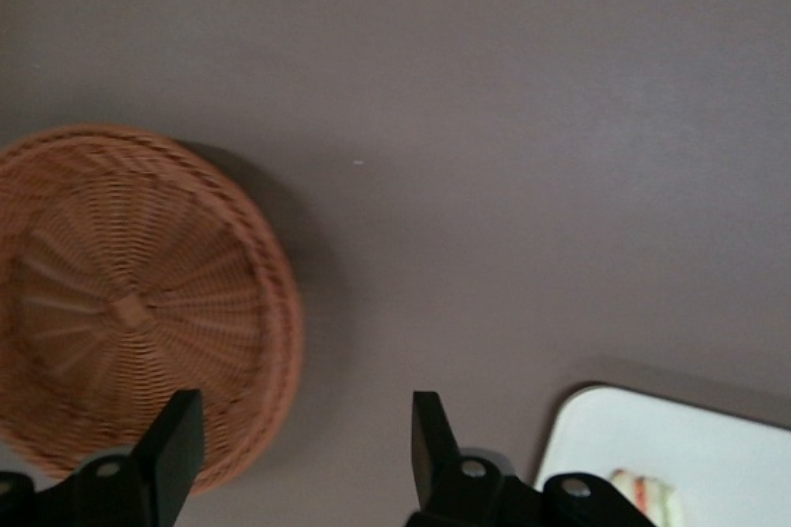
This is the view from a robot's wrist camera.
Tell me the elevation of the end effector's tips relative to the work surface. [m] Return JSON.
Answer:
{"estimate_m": 0.257}
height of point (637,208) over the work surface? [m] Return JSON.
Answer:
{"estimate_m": 0.000}
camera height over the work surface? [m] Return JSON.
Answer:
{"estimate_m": 0.404}
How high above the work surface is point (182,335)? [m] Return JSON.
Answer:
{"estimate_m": 0.019}
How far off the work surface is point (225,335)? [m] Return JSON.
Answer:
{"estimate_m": 0.018}
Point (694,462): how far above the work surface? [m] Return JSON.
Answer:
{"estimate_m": 0.000}
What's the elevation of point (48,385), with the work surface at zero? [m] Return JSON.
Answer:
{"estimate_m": 0.020}
